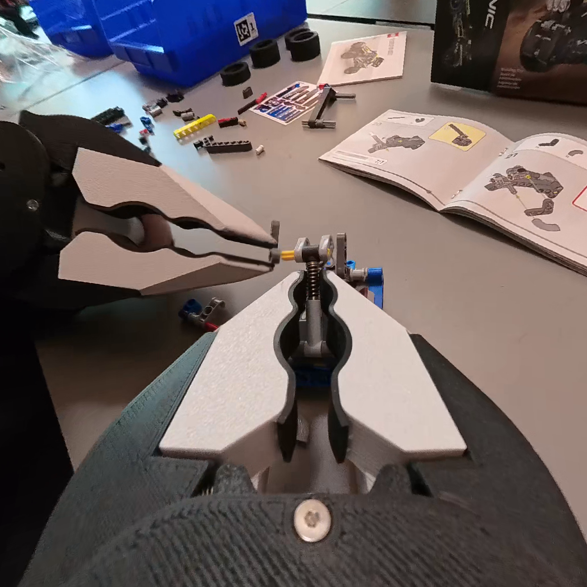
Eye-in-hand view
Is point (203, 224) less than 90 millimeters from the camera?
nope

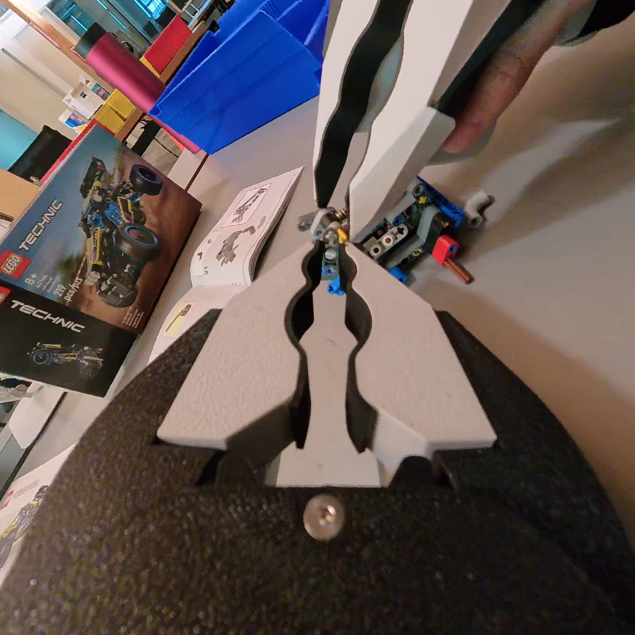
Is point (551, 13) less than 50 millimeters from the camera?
nope

